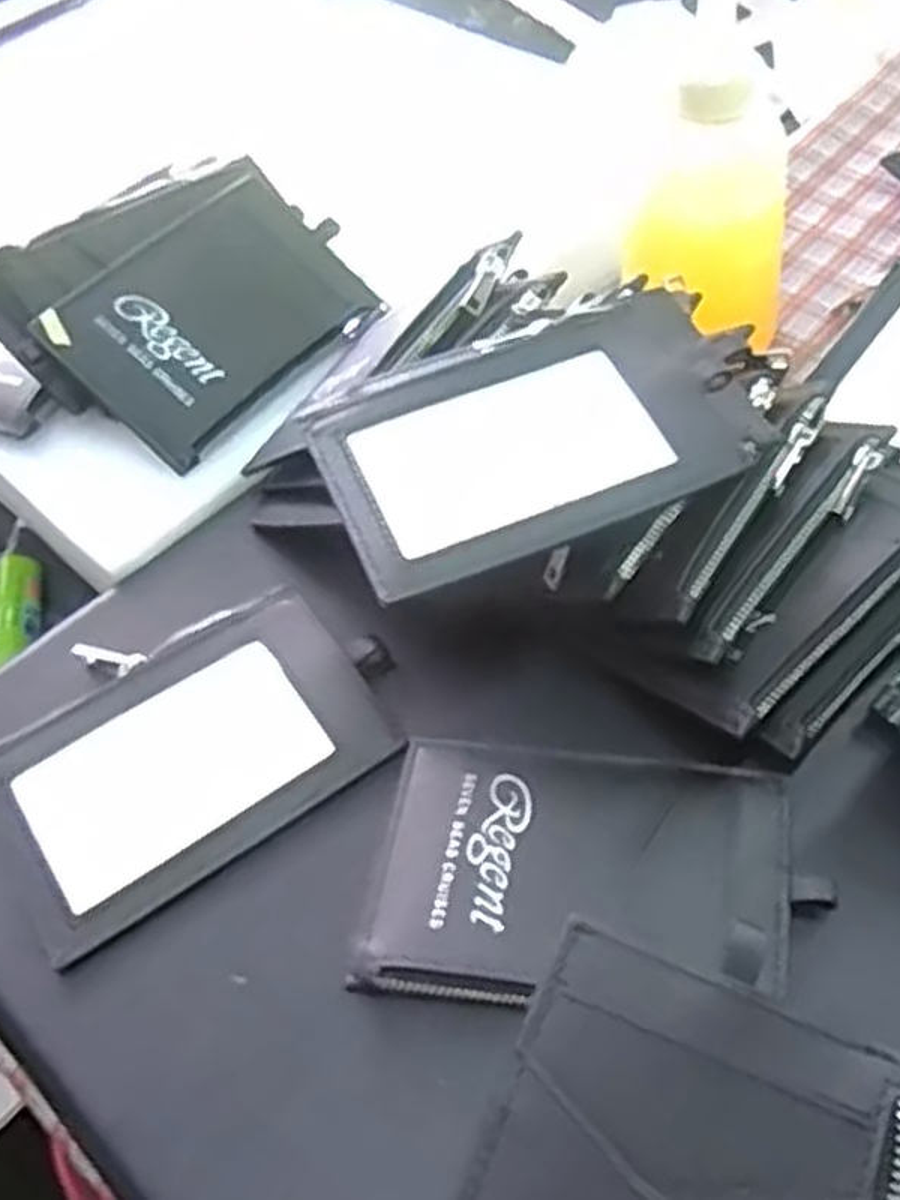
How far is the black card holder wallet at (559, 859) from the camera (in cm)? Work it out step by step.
Edge pixels: (378, 862), (790, 901)
True span ≈ 11.1 cm
Apparent span = √((790 − 378)² + (901 − 862)²) = 414 px
Focal length ≈ 1050 px
Distance from the camera = focal length × true span / apparent span = 1050 × 11.1 / 414 = 28.2 cm
